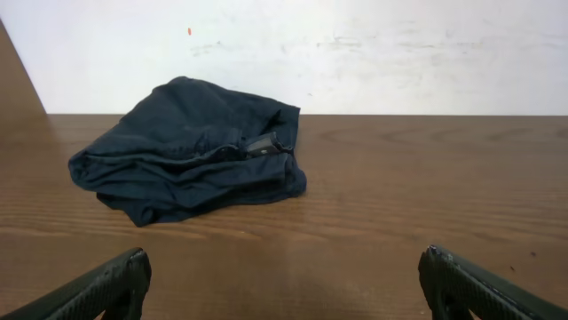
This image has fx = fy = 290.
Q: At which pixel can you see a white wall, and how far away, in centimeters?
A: (356, 53), 55.3 cm
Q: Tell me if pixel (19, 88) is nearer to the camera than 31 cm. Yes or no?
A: No
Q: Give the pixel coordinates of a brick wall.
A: I can't spot any brick wall.
